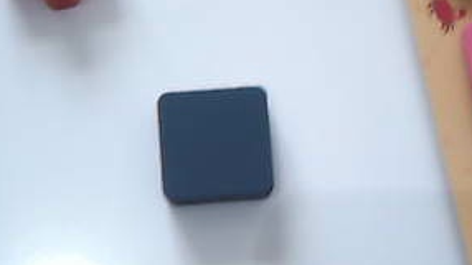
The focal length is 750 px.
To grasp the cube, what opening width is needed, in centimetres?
3.5 cm

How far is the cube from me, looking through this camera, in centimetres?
23.3 cm

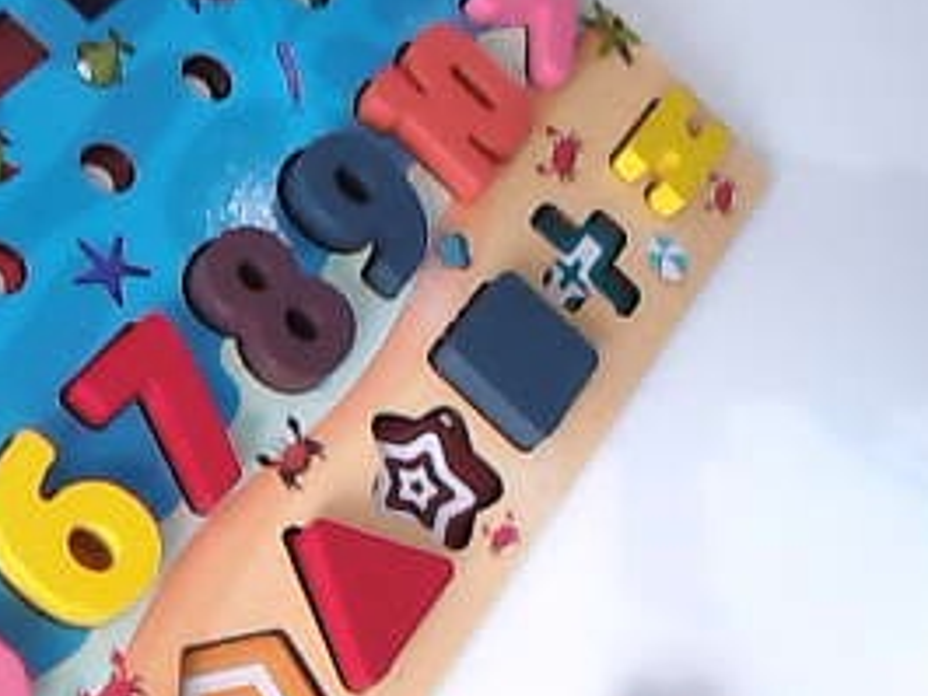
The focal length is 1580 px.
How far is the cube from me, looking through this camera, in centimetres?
35.8 cm

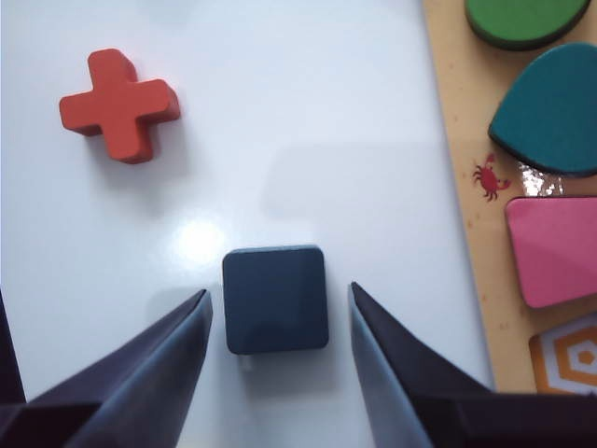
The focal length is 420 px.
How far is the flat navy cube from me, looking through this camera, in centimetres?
14.4 cm

